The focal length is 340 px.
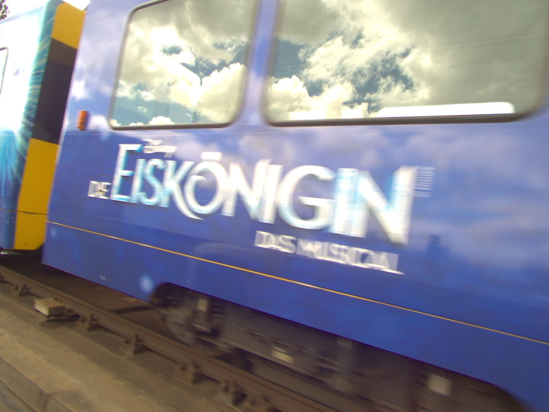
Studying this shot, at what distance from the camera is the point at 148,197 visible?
267 cm

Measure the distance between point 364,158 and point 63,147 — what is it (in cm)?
306

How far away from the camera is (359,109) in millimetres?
1882

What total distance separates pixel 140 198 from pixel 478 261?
235cm

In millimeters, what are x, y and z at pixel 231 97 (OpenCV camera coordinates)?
(-304, -734, 2410)

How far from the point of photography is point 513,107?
1549 mm

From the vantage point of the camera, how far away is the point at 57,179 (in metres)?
3.39

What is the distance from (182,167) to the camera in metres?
2.55

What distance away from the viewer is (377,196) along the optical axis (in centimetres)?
181

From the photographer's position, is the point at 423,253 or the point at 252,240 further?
the point at 252,240

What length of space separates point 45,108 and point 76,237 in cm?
223

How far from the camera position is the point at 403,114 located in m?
1.75

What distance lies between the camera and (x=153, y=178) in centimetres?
268

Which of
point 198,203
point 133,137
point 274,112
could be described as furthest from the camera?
point 133,137

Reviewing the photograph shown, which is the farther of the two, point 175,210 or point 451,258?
point 175,210

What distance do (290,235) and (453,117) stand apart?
3.40 ft

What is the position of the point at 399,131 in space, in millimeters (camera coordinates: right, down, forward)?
(655, -375, 1784)

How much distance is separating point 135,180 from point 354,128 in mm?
1832

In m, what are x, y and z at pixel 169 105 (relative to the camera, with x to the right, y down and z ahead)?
(-0.85, -0.78, 2.77)

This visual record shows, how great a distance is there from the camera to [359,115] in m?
1.85

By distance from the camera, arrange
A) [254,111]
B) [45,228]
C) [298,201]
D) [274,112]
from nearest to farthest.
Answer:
[298,201] → [274,112] → [254,111] → [45,228]

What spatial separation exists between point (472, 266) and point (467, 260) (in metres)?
0.03

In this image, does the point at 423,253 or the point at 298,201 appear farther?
the point at 298,201
